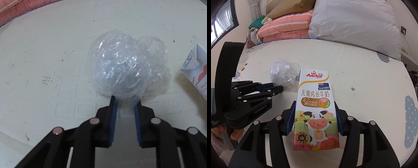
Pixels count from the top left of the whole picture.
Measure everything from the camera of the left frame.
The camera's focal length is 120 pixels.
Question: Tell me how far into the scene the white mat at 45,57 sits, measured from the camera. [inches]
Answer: Roughly 7.4 inches from the viewpoint.

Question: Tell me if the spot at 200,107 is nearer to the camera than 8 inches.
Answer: yes

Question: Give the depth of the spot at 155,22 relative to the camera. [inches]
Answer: Roughly 7.4 inches from the viewpoint.

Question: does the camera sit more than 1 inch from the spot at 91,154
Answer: yes

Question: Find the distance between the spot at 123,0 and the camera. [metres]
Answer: 0.246 metres or so.

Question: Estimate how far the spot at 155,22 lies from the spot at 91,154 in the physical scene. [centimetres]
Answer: Roughly 22.4 centimetres in a straight line.

